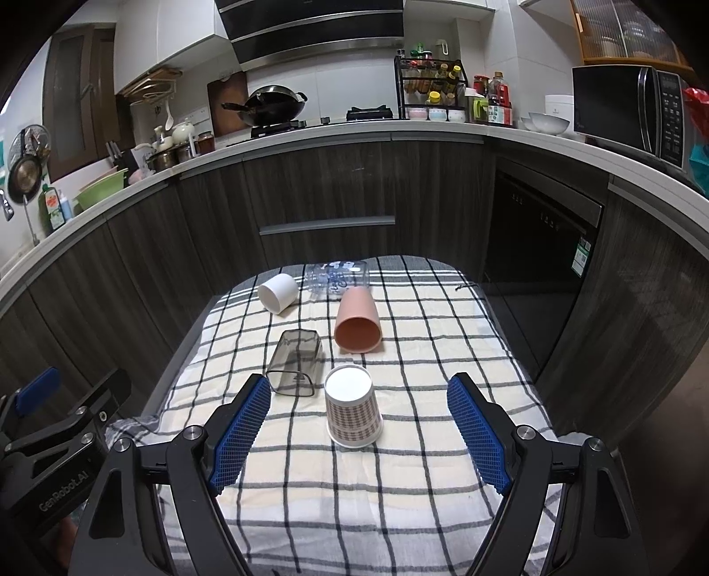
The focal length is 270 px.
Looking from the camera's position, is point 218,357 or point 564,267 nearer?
point 218,357

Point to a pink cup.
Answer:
[358, 324]

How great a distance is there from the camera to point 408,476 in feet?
0.891

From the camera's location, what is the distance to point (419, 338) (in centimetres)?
45.8

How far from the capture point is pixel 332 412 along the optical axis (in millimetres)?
281

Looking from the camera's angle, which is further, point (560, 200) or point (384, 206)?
point (384, 206)

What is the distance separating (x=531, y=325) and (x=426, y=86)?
124.9 centimetres

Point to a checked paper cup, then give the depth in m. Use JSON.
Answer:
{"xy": [353, 408], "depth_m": 0.269}

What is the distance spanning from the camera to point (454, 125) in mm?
792

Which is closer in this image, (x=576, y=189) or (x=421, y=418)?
(x=421, y=418)

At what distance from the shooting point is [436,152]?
0.887m

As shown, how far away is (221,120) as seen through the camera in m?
1.248

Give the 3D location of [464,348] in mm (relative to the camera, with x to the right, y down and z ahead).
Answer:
(176, 71, 427)

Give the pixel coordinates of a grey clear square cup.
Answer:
(296, 362)

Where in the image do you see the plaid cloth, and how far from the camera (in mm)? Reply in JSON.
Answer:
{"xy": [399, 488], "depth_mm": 261}

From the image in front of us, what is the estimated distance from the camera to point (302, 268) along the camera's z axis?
68.9cm

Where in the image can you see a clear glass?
[337, 277]

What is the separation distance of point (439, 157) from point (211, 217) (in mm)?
1023

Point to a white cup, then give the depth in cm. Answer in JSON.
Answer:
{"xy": [278, 293], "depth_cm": 51.2}

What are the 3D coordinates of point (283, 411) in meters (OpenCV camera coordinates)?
(-0.107, 0.152, 0.361)

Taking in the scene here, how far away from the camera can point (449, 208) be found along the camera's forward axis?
1021 millimetres

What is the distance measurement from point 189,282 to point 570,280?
4.886 ft

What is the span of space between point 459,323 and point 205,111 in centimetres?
185.1
